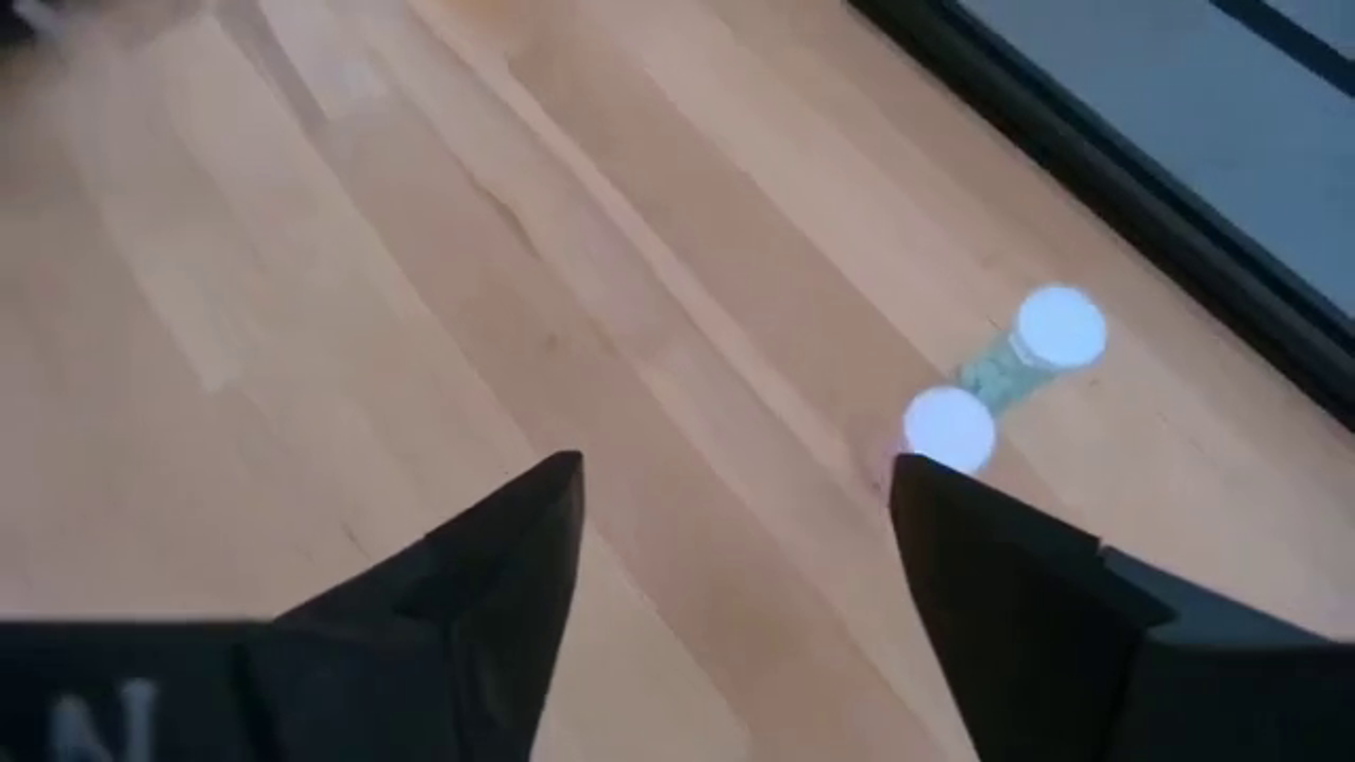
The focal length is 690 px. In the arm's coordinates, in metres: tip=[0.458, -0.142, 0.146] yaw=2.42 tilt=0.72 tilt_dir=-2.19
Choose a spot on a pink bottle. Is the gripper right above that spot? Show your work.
Pink bottle: pixel (947, 430)
Where the gripper would land: (740, 575)
Offset right in the image ≈ 0.061 m
Offset up in the image ≈ 0.036 m
Image right, in the arm's axes = (cos(yaw), sin(yaw)) = (cos(2.42), sin(2.42)) = (-0.751, 0.661)
Image up, in the arm's axes = (-sin(yaw), cos(yaw)) = (-0.661, -0.751)
Move = offset right × image right + offset up × image up = 0.061 × (-0.751, 0.661) + 0.036 × (-0.661, -0.751) = (-0.070, 0.013) m
New position = tip + move = (0.458, -0.142) + (-0.070, 0.013) = (0.388, -0.129) m
Length of the move = √((-0.070)² + 0.013²) = 0.071 m
Lined up (within 0.02 m)? 0.071 ≥ 0.02, so no
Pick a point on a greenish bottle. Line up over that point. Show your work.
Greenish bottle: pixel (1038, 350)
Where the gripper would land: (740, 575)
Offset right in the image ≈ 0.093 m
Offset up in the image ≈ 0.062 m
Image right, in the arm's axes = (cos(yaw), sin(yaw)) = (cos(2.42), sin(2.42)) = (-0.751, 0.661)
Image up, in the arm's axes = (-sin(yaw), cos(yaw)) = (-0.661, -0.751)
Move = offset right × image right + offset up × image up = 0.093 × (-0.751, 0.661) + 0.062 × (-0.661, -0.751) = (-0.111, 0.015) m
New position = tip + move = (0.458, -0.142) + (-0.111, 0.015) = (0.347, -0.127) m
Length of the move = √((-0.111)² + 0.015²) = 0.112 m
Lined up already (within 0.02 m)? 0.112 ≥ 0.02, so no
